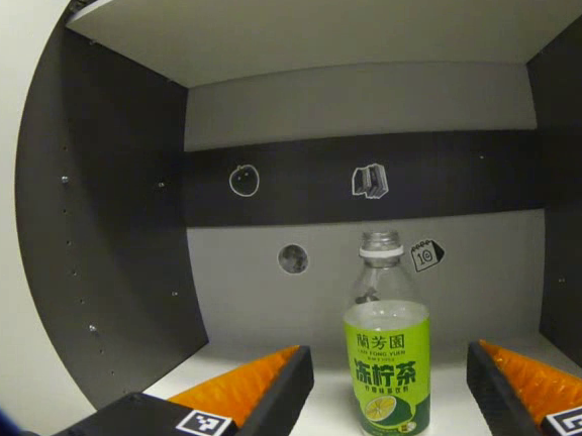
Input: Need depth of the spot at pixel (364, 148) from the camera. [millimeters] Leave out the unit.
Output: 382
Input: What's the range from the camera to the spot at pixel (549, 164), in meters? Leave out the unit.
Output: 0.298
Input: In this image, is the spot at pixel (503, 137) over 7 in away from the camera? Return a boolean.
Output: True
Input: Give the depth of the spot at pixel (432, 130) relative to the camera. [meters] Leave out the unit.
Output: 0.358
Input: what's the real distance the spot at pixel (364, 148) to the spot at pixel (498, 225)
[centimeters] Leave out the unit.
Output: 20.6
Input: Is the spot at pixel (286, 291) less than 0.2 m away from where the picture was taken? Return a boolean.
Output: False
